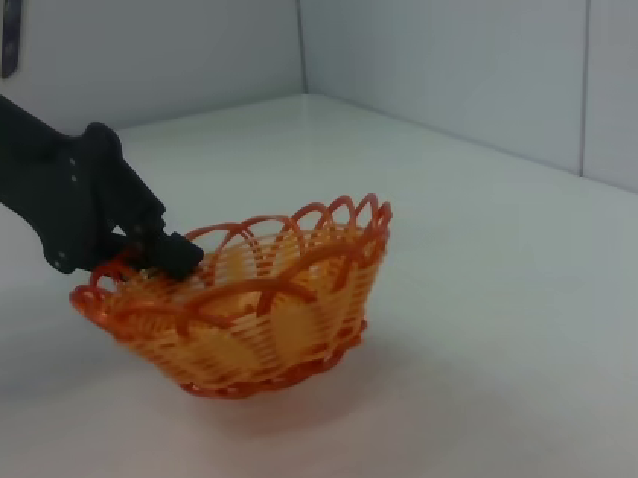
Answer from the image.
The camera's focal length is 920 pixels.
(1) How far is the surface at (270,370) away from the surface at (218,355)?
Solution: I'd say 24 millimeters.
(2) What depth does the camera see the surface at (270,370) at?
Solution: The camera is 360 millimeters from the surface at (270,370).
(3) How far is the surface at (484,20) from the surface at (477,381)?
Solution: Estimated: 379 millimeters.
